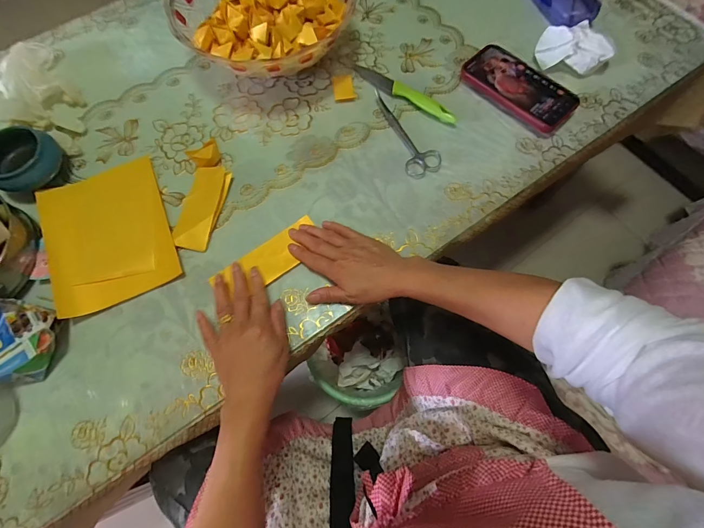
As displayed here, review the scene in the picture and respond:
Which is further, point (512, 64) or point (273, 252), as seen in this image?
point (512, 64)

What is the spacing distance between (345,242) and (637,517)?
0.34 m

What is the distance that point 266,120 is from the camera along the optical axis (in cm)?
53.6

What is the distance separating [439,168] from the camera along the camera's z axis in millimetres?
497

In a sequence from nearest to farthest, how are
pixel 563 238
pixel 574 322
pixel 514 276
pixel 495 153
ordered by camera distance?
pixel 574 322 < pixel 514 276 < pixel 495 153 < pixel 563 238

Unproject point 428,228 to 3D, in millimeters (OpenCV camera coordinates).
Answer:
(100, -47, 464)

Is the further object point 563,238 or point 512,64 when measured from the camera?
point 563,238

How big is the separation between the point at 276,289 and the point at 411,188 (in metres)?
0.23

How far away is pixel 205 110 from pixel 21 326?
37.8cm

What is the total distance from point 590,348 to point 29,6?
2.42m

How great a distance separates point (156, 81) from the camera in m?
0.57

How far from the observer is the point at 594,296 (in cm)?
27.2

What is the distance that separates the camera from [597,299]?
0.884ft

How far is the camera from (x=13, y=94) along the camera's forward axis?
53.2 cm

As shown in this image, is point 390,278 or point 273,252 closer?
point 390,278

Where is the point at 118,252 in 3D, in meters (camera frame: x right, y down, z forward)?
(-0.296, -0.014, 0.446)

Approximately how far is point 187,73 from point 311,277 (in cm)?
41.2

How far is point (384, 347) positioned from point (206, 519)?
0.50 metres

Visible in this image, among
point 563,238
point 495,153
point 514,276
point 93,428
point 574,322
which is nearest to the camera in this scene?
point 574,322

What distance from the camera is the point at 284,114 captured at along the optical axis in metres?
0.54

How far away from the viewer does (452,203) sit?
0.48 metres

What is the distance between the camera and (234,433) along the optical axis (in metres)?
0.32

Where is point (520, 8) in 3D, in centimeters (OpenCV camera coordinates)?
(28.7, -43.7, 60.1)
